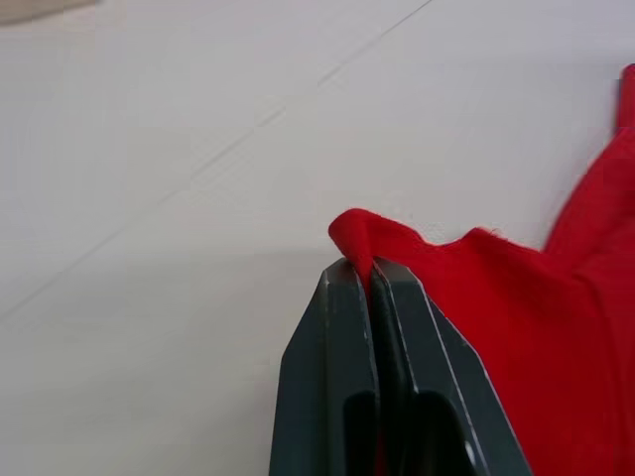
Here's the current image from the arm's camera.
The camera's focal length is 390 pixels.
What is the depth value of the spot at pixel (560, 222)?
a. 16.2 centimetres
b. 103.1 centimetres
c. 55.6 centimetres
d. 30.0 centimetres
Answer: a.
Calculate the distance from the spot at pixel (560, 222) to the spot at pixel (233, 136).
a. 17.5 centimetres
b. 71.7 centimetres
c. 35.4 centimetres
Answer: a.
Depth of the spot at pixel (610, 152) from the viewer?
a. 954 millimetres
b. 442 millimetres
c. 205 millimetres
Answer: c.
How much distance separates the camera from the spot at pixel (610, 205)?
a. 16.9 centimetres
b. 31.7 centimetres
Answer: a.
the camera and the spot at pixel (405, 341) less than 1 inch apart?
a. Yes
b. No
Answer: b.
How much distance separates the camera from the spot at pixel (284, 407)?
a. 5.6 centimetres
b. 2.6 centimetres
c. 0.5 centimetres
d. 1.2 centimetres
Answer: a.
